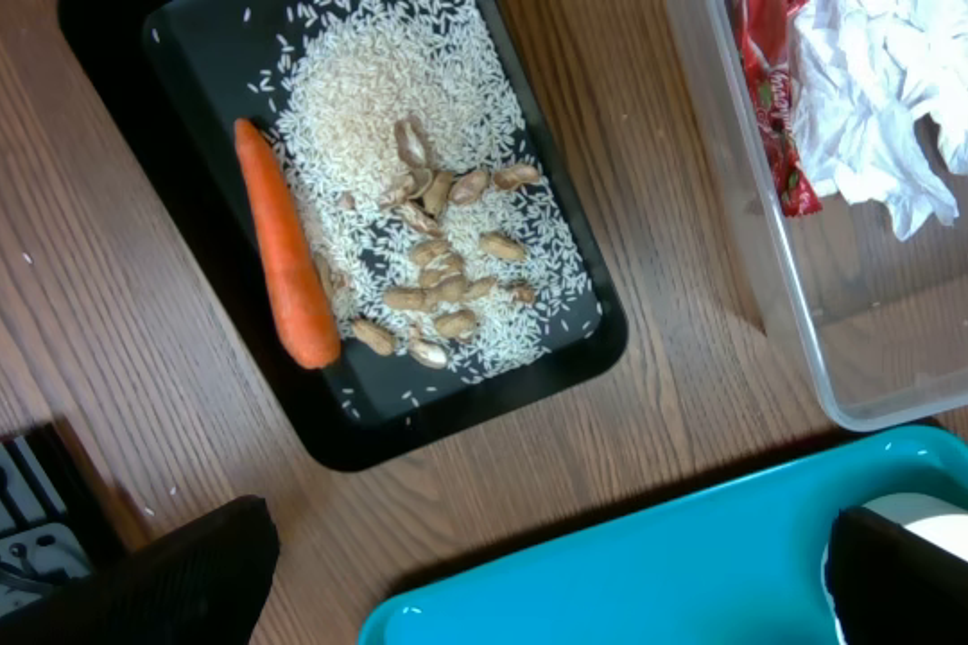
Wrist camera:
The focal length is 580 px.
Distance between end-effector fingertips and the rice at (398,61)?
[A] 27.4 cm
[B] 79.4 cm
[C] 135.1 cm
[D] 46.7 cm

A

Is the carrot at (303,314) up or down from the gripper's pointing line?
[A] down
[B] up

A

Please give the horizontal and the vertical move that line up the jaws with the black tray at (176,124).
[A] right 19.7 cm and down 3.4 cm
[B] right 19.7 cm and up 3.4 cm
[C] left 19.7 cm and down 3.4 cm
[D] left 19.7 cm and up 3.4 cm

D

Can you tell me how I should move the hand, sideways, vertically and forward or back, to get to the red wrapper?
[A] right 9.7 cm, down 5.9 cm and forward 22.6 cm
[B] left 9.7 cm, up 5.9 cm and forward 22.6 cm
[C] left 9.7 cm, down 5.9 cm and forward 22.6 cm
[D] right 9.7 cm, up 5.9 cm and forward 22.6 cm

D

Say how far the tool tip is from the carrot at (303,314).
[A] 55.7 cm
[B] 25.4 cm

B

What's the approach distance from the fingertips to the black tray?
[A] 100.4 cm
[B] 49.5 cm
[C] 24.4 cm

C

